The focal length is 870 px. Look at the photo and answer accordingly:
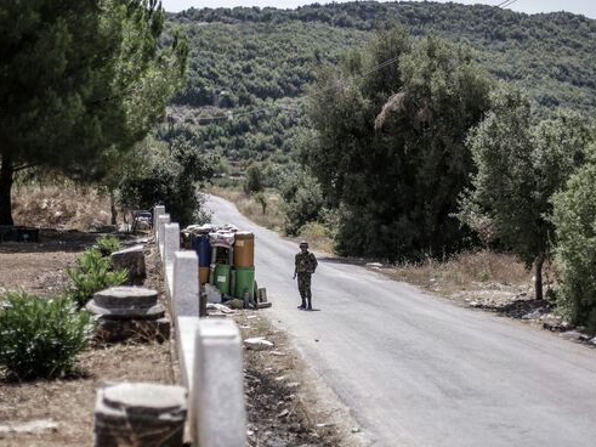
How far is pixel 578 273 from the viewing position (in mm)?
18557

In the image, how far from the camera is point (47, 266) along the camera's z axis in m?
20.2

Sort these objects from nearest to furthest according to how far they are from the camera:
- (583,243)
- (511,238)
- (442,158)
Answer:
(583,243), (511,238), (442,158)

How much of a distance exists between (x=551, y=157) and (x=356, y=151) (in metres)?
18.4

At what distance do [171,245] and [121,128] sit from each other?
17.3 metres

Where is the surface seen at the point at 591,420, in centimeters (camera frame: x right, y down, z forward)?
(357, 240, 1058)

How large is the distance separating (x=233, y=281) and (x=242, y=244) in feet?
3.23

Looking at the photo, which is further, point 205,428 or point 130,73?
point 130,73

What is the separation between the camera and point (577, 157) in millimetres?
22486

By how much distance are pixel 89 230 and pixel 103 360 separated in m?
33.1

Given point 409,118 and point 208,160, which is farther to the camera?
point 208,160

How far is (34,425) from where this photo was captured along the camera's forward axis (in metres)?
7.55

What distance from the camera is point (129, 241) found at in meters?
28.3

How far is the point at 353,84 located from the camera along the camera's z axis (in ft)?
132

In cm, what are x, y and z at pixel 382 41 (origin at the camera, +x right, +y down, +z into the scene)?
(402, -858, 4116)

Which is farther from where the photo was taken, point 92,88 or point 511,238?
point 92,88

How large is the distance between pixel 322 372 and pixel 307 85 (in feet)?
99.8

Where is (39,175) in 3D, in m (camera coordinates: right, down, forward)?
(-10.92, -2.03, 36.88)

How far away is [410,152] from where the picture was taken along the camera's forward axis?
3847 cm

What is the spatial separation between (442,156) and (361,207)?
208 inches

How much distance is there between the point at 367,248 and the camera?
40.4 meters

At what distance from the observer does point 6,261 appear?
20763 mm

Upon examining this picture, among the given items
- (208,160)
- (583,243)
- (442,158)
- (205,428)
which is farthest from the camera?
(208,160)
